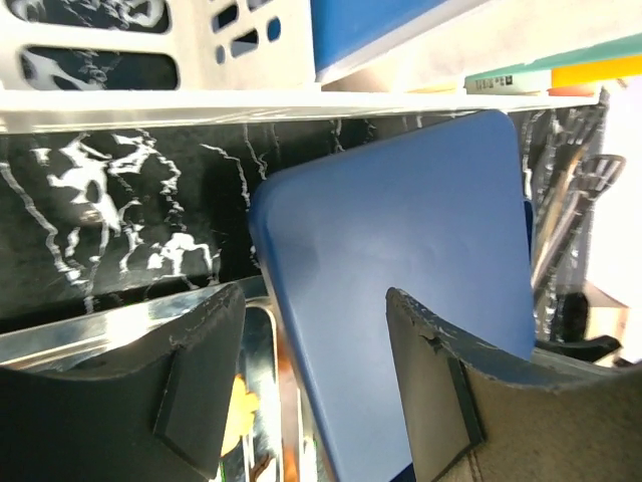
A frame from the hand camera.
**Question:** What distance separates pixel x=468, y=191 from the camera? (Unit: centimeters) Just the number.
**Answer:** 22.6

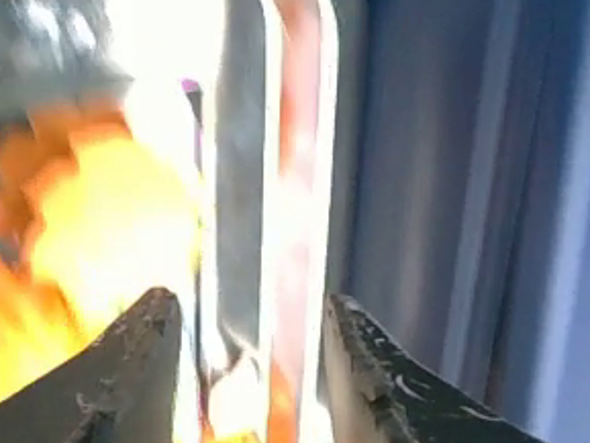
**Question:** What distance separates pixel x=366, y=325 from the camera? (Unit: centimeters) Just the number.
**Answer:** 12.4

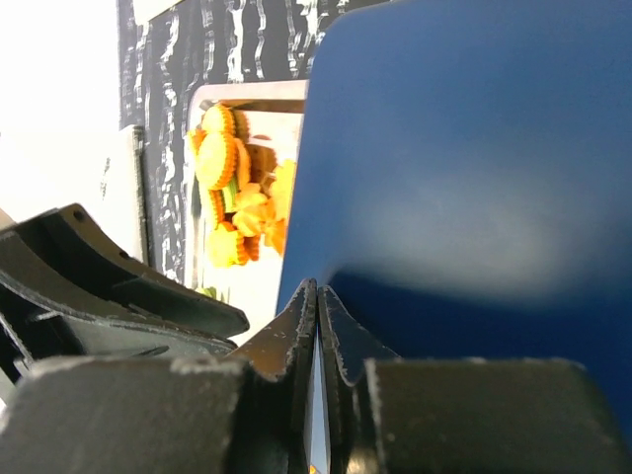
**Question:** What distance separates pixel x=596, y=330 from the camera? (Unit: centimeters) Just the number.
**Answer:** 8.6

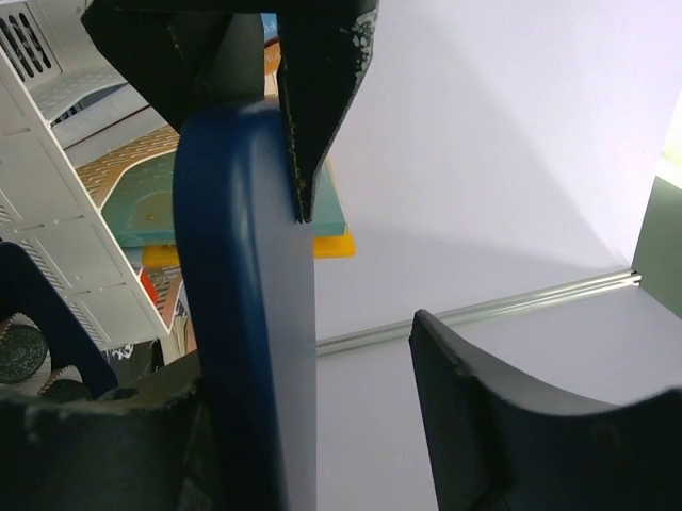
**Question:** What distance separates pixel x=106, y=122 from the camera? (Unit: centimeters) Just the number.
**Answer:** 33.8

